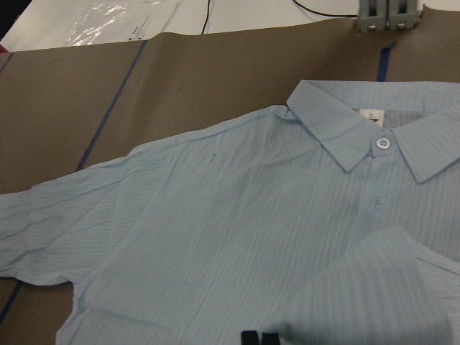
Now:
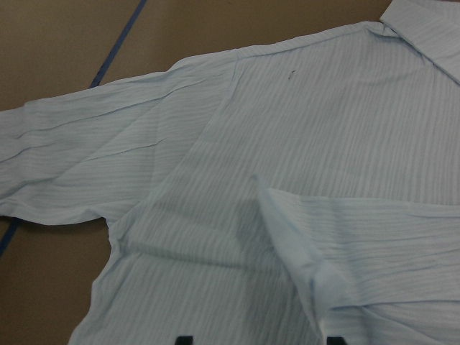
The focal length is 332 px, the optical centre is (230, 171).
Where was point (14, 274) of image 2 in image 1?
[15, 322]
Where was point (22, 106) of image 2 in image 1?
[31, 187]
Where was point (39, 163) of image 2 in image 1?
[37, 236]
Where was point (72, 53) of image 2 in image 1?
[67, 141]
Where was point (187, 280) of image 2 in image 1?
[118, 332]
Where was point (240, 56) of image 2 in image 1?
[179, 141]
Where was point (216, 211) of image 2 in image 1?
[144, 277]
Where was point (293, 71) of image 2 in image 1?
[215, 154]
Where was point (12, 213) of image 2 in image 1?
[17, 275]
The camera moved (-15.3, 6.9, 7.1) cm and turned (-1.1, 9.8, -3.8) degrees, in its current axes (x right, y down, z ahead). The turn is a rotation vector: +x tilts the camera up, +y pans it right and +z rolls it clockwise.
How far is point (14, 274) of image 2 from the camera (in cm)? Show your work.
In image 1: (15, 322)
Lens distortion: small
With the camera's turn undone = (15, 322) rotated by (1.1, -9.8, 3.8) degrees = (-85, 317)
Shift in x = -85 - 14 = -99 px
Pixels from centre = -85 - 230 = -315 px
Depth = (focal length × move right - pixels from centre × move ahead) / shift = (332 × (-15.3) - (-315) × 7.1) / (-99) = (-5079.6 - (-2236.5)) / (-99) = -2843.1 / (-99) = 28.7 cm
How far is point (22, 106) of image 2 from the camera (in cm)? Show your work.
In image 1: (31, 187)
Lens distortion: small
With the camera's turn undone = (31, 187) rotated by (1.1, -9.8, 3.8) degrees = (-56, 165)
Shift in x = -56 - 22 = -78 px
Pixels from centre = -56 - 230 = -286 px
Depth = (focal length × move right - pixels from centre × move ahead) / shift = (332 × (-15.3) - (-286) × 7.1) / (-78) = (-5079.6 - (-2030.6)) / (-78) = -3049 / (-78) = 39.1 cm
